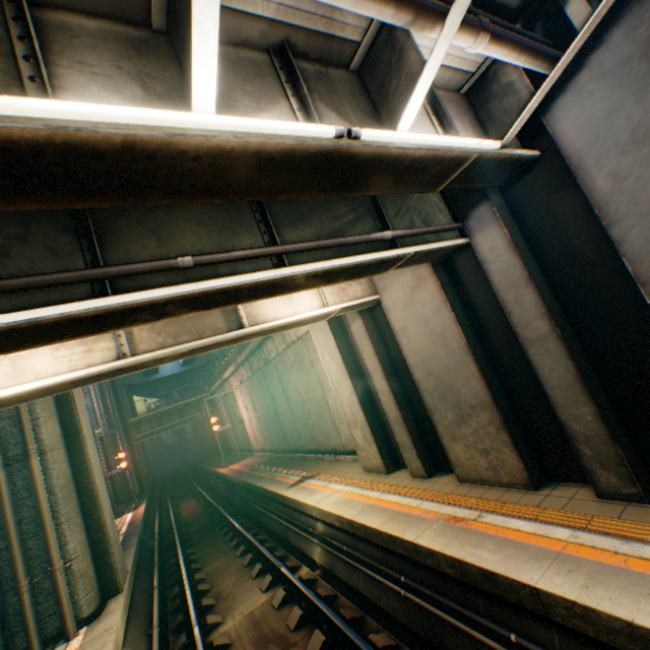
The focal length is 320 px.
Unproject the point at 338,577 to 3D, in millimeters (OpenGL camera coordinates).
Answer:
(309, -5685, -7320)

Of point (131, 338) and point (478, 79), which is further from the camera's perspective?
point (131, 338)

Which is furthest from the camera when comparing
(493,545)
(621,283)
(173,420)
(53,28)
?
(173,420)

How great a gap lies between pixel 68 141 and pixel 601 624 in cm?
566

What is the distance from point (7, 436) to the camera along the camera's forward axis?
7.27m

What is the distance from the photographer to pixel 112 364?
15.3 ft

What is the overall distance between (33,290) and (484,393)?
6.15m

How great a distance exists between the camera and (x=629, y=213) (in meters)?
3.57

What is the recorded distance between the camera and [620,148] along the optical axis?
3.51 m

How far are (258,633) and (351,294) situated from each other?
709 centimetres

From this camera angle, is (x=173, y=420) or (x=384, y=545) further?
(x=173, y=420)

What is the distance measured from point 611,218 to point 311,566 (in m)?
9.61

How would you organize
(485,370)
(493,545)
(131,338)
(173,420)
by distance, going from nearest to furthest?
(493,545) → (131,338) → (485,370) → (173,420)

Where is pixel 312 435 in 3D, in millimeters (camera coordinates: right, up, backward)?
(-558, -4845, -14289)

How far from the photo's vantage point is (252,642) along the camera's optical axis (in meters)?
6.25

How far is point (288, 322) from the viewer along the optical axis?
6094 millimetres

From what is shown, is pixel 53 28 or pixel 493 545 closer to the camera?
pixel 53 28

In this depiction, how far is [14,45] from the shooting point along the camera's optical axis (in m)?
1.91

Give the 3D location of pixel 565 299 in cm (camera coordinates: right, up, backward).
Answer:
(339, 37, -459)

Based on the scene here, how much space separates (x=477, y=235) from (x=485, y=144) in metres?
1.67

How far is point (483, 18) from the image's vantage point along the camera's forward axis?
3066 millimetres

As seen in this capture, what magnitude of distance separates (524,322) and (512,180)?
210 cm

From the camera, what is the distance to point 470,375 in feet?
18.9
